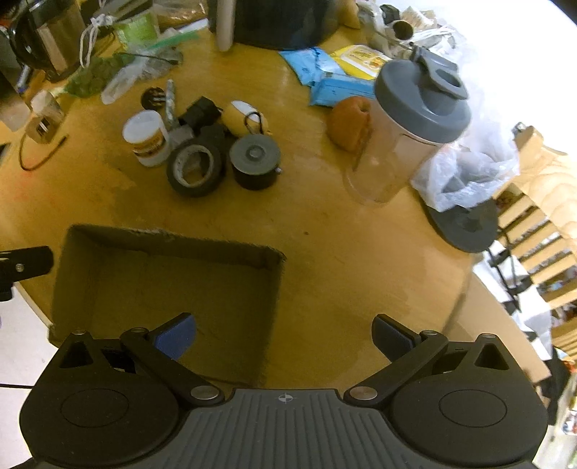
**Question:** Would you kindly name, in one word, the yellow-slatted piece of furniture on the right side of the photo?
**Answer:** Chair

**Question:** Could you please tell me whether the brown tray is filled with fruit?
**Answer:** No, it's empty.

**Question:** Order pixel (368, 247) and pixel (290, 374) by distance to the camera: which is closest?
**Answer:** Pixel (290, 374).

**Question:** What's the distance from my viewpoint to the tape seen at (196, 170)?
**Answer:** 33 centimetres.

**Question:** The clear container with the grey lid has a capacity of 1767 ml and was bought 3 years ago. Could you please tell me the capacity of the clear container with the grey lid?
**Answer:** 1767 ml

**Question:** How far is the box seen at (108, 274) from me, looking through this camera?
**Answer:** 28 centimetres.

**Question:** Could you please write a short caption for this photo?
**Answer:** A robot gripper hovers over a wooden table with an empty brown tray and assorted small items.

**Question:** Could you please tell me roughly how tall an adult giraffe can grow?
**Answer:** An adult giraffe can grow to roughly 5.5 metres tall.

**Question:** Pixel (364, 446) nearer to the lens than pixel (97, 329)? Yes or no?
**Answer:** Yes.

